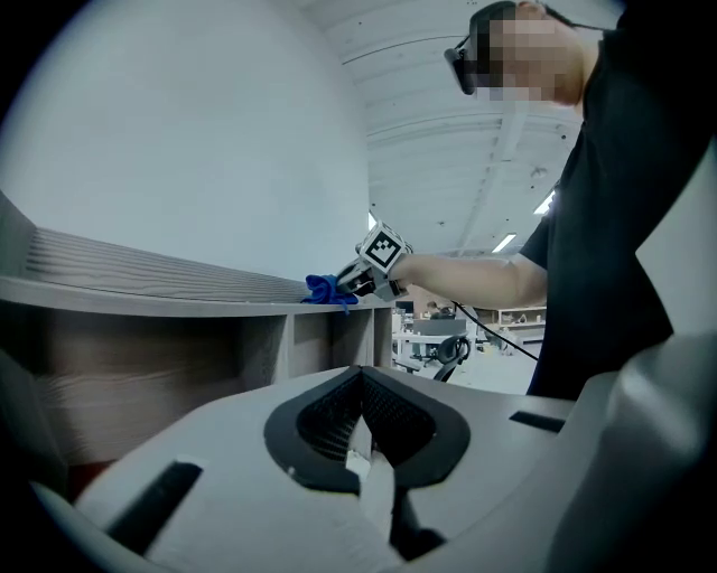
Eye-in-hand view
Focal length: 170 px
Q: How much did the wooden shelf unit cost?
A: The photo can't tell me that.
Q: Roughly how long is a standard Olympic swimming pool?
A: About 50 metres.
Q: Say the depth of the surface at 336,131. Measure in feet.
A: 1.9 ft
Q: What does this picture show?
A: A person in a dark shirt and a headset uses a hand-worn device to hold a blue cloth on a wooden shelf unit, seen from a gripper's camera.
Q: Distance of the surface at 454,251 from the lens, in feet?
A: 13.5 ft
